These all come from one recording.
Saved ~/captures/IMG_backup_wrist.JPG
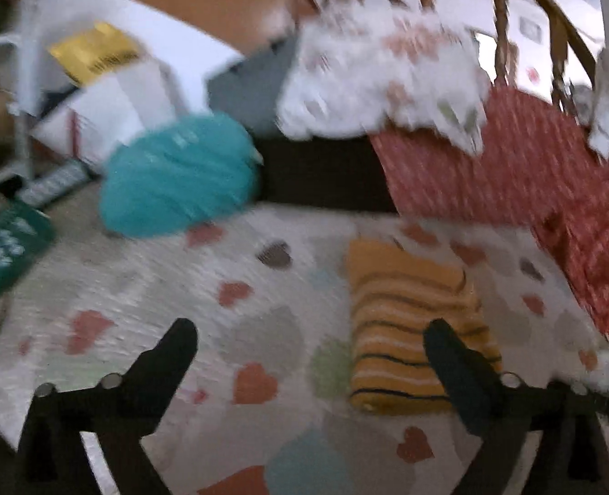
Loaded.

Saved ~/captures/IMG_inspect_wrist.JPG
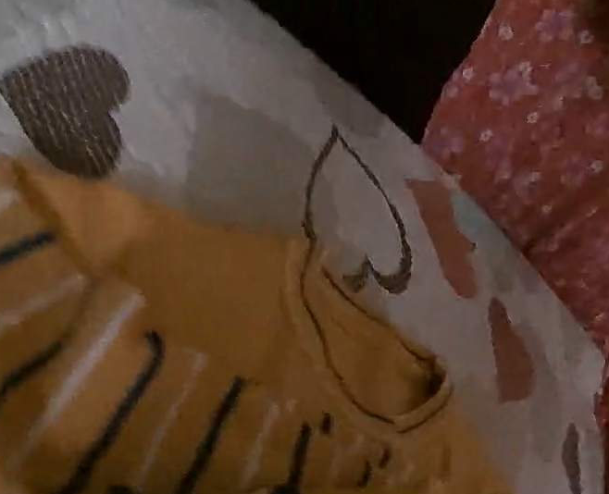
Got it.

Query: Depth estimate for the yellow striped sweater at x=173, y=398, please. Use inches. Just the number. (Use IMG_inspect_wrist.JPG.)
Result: 8.1
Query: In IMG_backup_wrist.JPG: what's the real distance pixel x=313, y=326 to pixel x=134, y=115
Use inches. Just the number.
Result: 29.2
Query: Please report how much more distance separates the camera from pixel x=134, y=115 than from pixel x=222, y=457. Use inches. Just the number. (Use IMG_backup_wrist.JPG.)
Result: 15.7
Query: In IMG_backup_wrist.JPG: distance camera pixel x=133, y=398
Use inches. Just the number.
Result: 2.5
